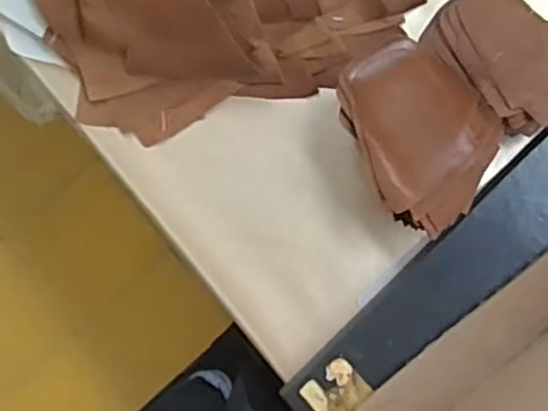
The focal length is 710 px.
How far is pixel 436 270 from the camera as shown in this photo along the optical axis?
15.94 inches

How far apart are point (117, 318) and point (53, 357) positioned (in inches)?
4.98

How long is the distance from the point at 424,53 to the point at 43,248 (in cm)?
98.3

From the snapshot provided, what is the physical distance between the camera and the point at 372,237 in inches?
17.04

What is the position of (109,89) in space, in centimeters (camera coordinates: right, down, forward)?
(-10.0, -7.4, 46.3)

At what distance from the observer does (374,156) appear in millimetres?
367

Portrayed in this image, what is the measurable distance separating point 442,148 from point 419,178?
2.0 centimetres

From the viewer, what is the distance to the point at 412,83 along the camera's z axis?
1.210 ft

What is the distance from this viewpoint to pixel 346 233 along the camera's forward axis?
436 mm

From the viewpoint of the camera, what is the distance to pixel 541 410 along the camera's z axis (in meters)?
0.318

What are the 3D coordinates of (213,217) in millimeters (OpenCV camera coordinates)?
(-35, 6, 452)

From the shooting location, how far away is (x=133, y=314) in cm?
119.8

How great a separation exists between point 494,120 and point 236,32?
0.542 ft

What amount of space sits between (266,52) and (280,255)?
0.408ft

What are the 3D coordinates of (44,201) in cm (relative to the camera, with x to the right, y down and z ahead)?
(-35.4, -1.3, 121.8)

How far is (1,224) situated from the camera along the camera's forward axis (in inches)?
49.88

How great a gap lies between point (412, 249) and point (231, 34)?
0.169 m

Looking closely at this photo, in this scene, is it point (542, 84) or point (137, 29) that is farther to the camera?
point (137, 29)

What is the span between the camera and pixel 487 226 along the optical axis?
1.312 feet

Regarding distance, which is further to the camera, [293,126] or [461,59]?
[293,126]
